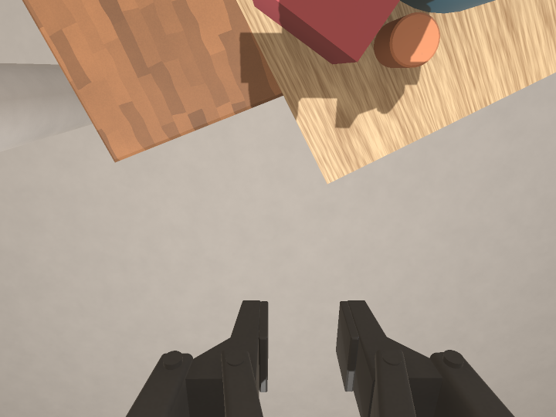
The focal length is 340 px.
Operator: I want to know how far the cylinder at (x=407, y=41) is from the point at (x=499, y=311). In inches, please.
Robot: 44.6
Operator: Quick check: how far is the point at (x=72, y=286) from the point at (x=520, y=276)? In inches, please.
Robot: 51.0
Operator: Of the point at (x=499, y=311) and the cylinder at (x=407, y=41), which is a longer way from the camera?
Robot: point at (x=499, y=311)
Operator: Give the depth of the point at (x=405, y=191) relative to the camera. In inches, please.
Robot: 35.2
